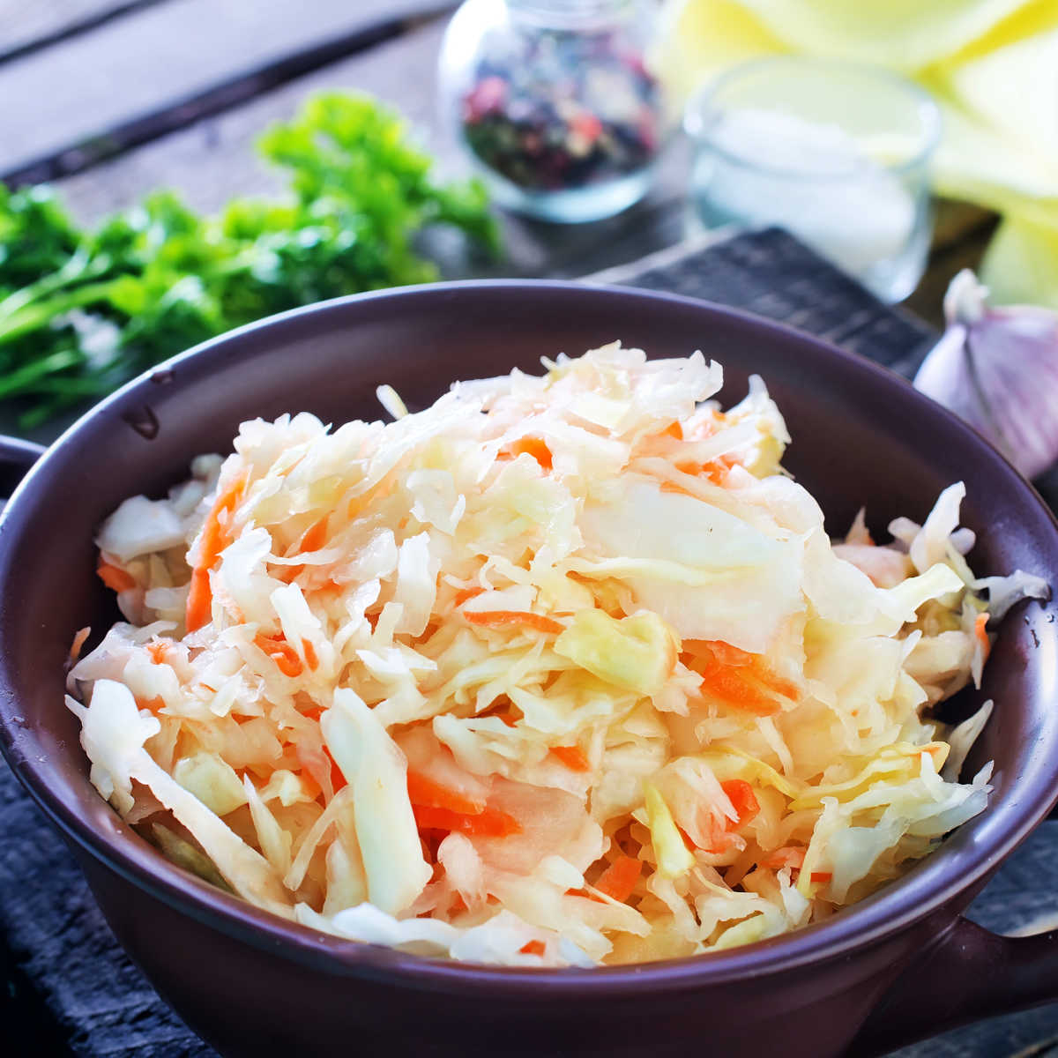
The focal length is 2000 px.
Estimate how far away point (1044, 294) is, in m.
0.45
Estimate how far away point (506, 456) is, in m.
0.30
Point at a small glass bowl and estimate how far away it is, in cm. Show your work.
Position in the image: (821, 162)
Edges: (694, 96), (931, 223)
Apparent span = √((931 - 694)² + (223 - 96)²) = 269 px
Actual span ≈ 6.3 cm
Distance = focal length · actual span / apparent span = 2000 · 6.3 / 269 = 46.8 cm
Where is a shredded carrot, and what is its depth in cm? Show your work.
Position in the image: (211, 555)
Edges: (189, 630), (237, 478)
Apparent span = √((237 - 189)² + (630 - 478)²) = 159 px
Actual span ≈ 2.4 cm
Distance = focal length · actual span / apparent span = 2000 · 2.4 / 159 = 30.2 cm
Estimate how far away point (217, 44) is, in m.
0.55
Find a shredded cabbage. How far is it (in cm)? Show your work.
Position in the image: (534, 668)
Edges: (83, 661), (979, 676)
Apparent span = √((979 - 83)² + (676 - 661)²) = 896 px
Actual span ≈ 12.7 cm
Distance = focal length · actual span / apparent span = 2000 · 12.7 / 896 = 28.3 cm
